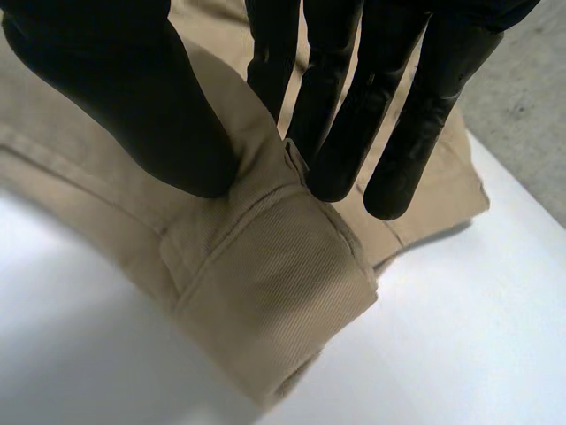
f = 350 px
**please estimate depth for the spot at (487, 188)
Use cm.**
48.0

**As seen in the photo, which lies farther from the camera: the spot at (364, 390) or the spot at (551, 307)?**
spot at (551, 307)

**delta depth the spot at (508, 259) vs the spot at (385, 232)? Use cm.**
9.6

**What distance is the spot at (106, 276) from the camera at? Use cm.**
13.9

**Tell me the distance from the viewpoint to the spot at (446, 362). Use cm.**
21.2

